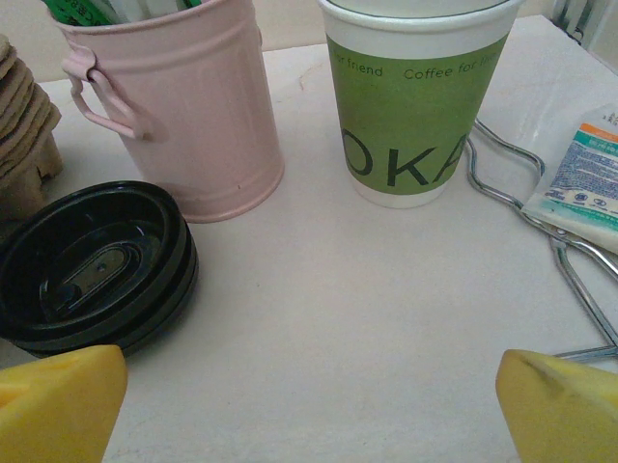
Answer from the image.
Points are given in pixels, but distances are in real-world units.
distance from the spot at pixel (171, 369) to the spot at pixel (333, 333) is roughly 7.6 centimeters
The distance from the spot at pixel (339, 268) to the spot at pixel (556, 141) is 17.3 centimeters.
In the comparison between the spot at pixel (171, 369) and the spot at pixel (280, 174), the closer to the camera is the spot at pixel (171, 369).
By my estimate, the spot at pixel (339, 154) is 26.1 centimeters from the camera.
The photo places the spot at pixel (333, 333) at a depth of 17.7 centimeters.
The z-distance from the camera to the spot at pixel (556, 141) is 24.6 centimeters.
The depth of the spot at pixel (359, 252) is 20.6 centimeters.
